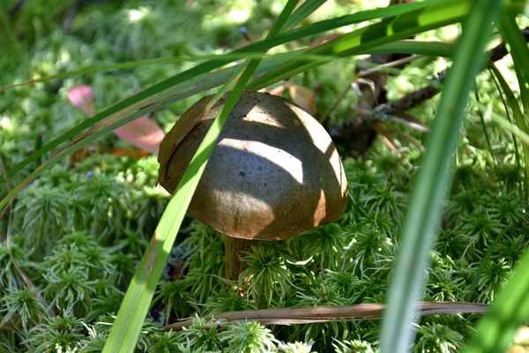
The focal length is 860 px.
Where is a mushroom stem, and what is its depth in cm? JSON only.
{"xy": [237, 255], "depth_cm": 32.2}
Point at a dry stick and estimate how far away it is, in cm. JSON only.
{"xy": [332, 312], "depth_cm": 28.6}
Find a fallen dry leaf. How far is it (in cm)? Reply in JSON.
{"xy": [125, 132], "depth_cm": 37.7}
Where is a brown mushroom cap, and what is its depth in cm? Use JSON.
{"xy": [259, 168], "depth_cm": 28.2}
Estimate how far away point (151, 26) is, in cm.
45.7
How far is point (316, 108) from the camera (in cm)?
41.0
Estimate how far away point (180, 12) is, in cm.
48.8
